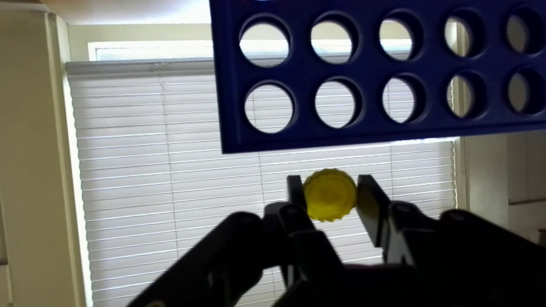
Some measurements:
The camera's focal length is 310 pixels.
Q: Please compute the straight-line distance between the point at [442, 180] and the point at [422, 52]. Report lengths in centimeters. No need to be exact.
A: Approximately 71cm.
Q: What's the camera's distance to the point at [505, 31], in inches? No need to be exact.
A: About 6in from the camera.
